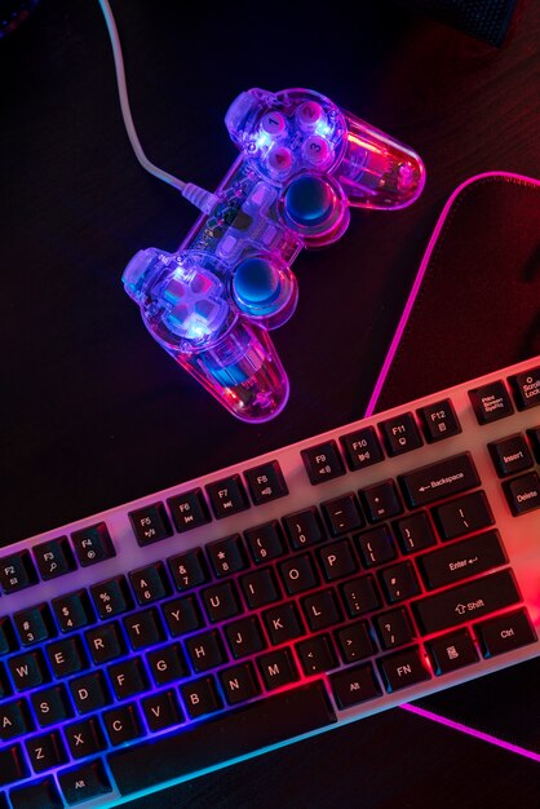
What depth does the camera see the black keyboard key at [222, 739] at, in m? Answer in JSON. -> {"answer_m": 0.543}
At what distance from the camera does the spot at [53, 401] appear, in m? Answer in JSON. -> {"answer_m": 0.597}
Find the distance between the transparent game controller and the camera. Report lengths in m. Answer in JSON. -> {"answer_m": 0.564}
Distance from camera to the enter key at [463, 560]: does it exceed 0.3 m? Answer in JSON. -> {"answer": true}
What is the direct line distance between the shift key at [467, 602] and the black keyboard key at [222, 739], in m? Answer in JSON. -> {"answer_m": 0.133}
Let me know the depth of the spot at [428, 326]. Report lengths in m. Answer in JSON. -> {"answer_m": 0.584}
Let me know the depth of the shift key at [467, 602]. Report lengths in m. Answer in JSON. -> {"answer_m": 0.532}
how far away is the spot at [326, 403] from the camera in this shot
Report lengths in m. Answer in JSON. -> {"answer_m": 0.590}
